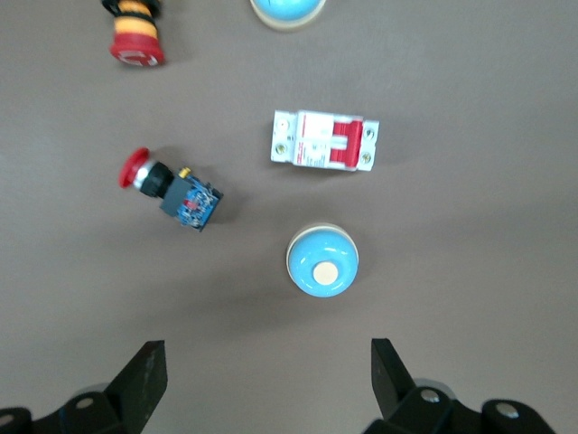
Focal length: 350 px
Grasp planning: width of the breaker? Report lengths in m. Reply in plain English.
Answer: It measures about 0.036m.
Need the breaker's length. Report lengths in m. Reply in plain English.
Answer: Somewhere around 0.077m.
